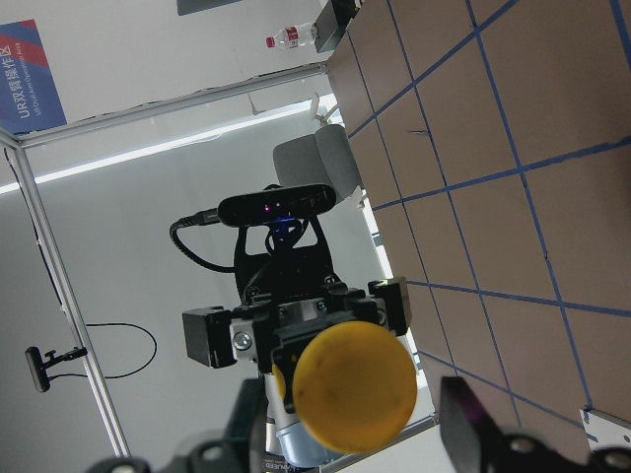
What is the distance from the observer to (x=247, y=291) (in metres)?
0.307

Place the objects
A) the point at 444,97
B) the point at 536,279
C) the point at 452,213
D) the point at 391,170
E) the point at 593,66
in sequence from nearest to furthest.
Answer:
the point at 593,66, the point at 536,279, the point at 444,97, the point at 452,213, the point at 391,170

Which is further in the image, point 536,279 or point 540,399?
point 540,399

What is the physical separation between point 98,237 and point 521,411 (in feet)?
6.901

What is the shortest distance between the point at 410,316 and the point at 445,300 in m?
0.962

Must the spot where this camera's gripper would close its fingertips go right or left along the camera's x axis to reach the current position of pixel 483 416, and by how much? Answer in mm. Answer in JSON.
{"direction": "right", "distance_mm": 34}

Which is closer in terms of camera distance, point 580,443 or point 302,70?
point 580,443

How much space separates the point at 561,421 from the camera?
88.8 centimetres

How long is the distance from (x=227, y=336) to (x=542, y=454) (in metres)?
0.176

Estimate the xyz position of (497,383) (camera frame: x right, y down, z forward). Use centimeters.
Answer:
(42.2, 34.7, 107.7)

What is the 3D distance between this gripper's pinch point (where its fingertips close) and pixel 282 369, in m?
0.052

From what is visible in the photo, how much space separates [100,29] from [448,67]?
2.117 m

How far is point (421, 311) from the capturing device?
53.44 inches

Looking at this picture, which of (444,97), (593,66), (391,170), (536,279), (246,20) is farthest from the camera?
(246,20)

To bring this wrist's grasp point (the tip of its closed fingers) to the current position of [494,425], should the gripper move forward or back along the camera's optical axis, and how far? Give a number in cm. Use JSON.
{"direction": "back", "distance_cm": 3.9}

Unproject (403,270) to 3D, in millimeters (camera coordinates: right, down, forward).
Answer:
(260, 103, 1383)

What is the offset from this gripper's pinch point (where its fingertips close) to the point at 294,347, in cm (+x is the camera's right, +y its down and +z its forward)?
(-2.2, -0.8, 4.5)

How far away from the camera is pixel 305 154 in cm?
229.0

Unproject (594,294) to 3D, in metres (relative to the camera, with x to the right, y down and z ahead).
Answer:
(0.425, 0.089, 0.703)

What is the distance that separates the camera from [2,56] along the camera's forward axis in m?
2.215

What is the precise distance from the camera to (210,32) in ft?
7.979

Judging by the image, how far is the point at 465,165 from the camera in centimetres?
90.6

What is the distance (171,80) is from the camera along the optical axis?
7.876ft

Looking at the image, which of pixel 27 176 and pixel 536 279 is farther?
pixel 27 176

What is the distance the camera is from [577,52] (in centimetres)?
59.2

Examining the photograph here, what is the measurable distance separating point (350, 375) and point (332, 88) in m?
1.359

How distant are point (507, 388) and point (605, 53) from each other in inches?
29.89
